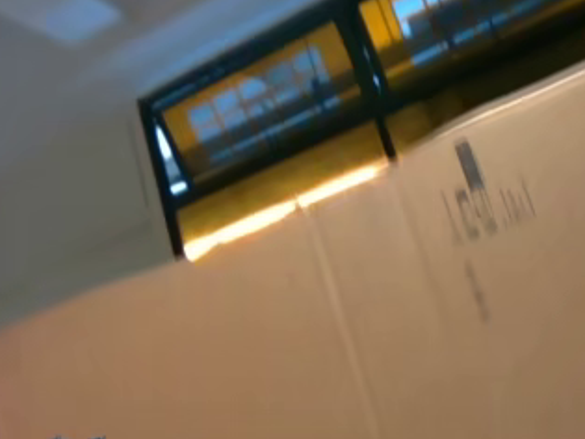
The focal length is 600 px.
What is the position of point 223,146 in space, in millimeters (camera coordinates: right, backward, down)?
(-350, -3386, -391)

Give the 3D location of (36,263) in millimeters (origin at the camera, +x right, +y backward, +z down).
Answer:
(-1448, -3761, 260)

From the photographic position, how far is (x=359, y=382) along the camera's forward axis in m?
0.799

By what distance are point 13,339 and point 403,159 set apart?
783mm

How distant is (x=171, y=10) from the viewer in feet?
10.080

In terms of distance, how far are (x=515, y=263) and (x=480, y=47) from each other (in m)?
2.296

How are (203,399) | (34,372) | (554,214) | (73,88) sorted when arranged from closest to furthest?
(554,214) < (203,399) < (34,372) < (73,88)

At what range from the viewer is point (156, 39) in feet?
10.523

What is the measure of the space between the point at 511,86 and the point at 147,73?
1.907 meters

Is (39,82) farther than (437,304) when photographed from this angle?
Yes

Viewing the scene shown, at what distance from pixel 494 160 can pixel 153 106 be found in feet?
9.979

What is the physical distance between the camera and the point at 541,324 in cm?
69.1

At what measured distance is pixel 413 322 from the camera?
774 mm

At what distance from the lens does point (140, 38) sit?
3181 millimetres

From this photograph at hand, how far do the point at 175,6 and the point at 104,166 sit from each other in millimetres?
1027

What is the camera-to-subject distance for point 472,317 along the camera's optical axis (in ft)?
2.415

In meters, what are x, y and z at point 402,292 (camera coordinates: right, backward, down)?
(0.147, -0.788, 0.098)

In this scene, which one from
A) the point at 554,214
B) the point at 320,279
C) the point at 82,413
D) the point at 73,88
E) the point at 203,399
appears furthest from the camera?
the point at 73,88

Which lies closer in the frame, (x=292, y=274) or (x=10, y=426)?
(x=292, y=274)

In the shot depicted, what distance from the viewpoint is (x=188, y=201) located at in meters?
3.460

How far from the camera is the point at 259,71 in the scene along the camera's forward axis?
3314 millimetres

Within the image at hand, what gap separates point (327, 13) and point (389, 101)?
22.66 inches
